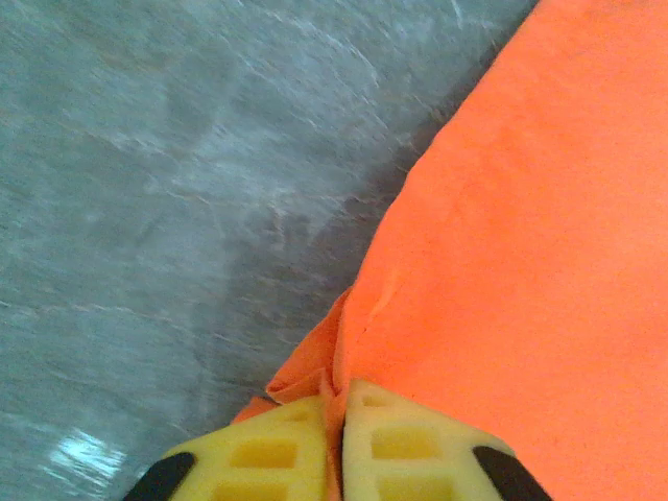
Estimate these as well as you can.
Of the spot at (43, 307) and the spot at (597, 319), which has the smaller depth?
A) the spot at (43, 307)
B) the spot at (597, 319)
A
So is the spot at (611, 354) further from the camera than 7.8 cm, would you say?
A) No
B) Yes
B
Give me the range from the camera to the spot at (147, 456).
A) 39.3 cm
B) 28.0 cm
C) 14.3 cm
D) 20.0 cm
C
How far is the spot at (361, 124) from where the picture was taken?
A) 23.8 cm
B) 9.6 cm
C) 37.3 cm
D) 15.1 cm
D
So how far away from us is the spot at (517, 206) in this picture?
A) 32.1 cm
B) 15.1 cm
B
